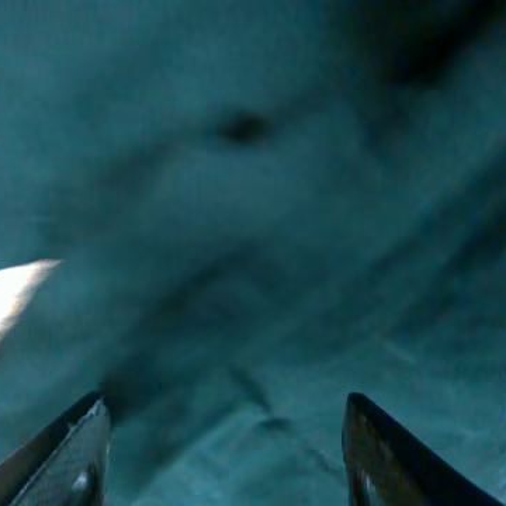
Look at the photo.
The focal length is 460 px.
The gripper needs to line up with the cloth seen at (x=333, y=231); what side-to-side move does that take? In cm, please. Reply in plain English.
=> 3.2 cm right, roughly.
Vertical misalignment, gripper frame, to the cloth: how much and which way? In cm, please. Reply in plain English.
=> Go 1.7 cm up.
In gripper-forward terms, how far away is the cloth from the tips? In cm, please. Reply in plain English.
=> About 5.8 cm.
